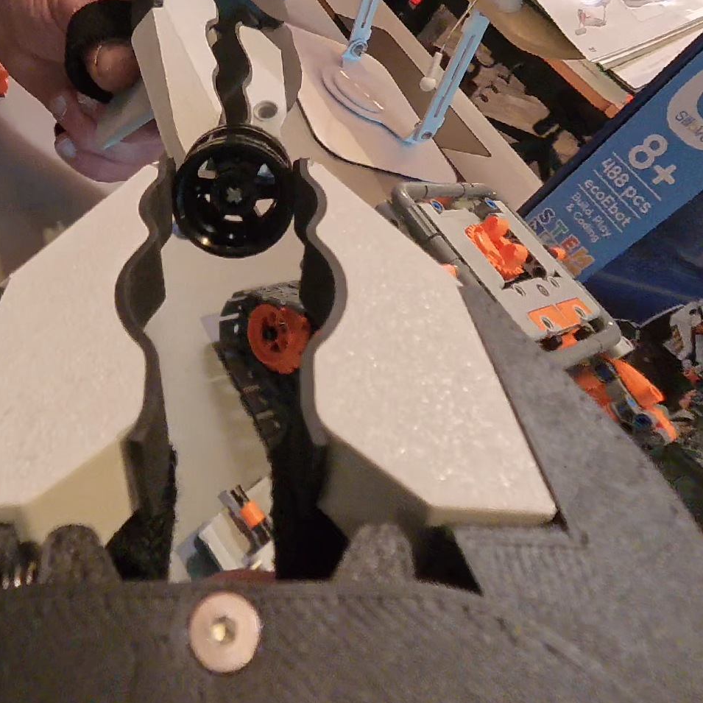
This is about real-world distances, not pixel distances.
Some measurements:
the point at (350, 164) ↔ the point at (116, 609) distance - 0.48 metres
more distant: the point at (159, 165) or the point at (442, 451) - the point at (159, 165)
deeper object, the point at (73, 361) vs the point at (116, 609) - the point at (73, 361)
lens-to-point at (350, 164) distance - 0.49 metres
